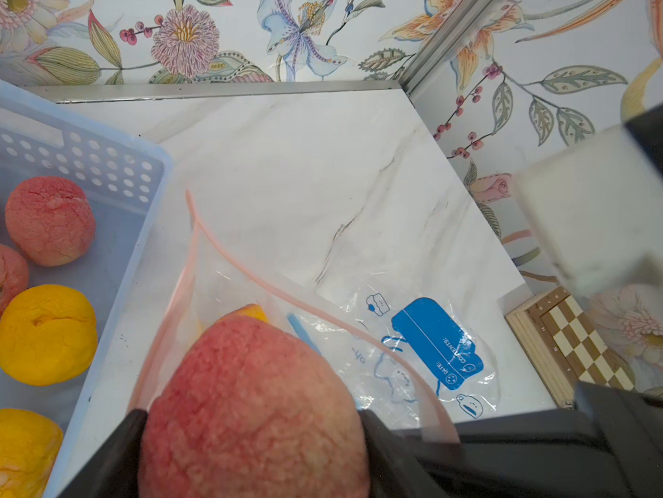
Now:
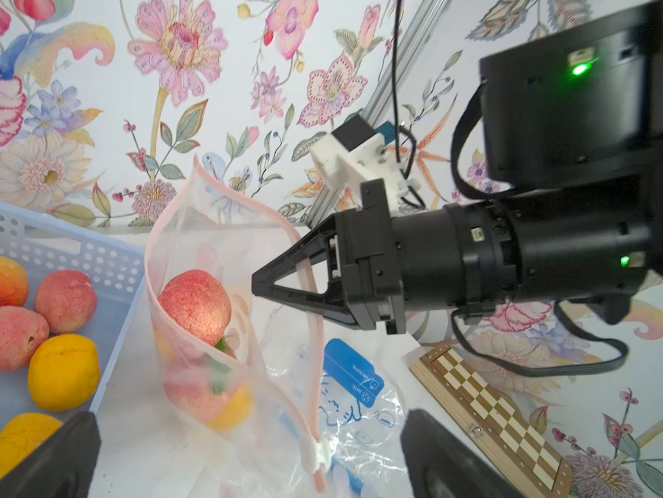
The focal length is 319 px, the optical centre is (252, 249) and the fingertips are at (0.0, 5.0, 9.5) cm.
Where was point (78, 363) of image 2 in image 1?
[58, 339]
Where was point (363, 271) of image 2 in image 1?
out of view
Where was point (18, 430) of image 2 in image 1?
out of view
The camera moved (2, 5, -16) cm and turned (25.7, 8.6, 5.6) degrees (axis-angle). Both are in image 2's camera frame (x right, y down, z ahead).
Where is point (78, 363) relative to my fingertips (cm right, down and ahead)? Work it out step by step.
In image 1: (58, 339)
Lens distortion: small
Corrected for the turn = (58, 339) rotated by (-25.7, -8.6, -5.6) degrees = (-75, 596)
Disparity in y = 596 - 363 = 233 px
Pixels from centre = 596 - 249 = 347 px
Depth = (focal length * move down - pixels from centre * move ahead) / disparity = (319 * 5 - 347 * (-16)) / 233 = (1595 - (-5552)) / 233 = 7147 / 233 = 30.7 cm
Right of the camera: about -16.7 cm
Down from the camera: about 10.3 cm
From the fingertips = (right, down, depth) - fingertips = (-16.7, 10.3, 30.7) - (0.0, 5.0, 9.5) = (-16.7, 5.3, 21.2) cm
Between the fingers? no
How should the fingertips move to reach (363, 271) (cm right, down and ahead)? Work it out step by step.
In image 1: out of view, so can't triangulate
Depth: about 16.2 cm
Right of the camera = (x - centre x) * depth / focal length = (363 - 252) * 16.2 / 319 = 5.6 cm
Down from the camera = (y - centre y) * depth / focal length = (271 - 249) * 16.2 / 319 = 1.1 cm
From the fingertips = (right, down, depth) - fingertips = (5.6, 1.1, 16.2) - (0.0, 5.0, 9.5) = (5.6, -3.9, 6.7) cm
Between the fingers? no
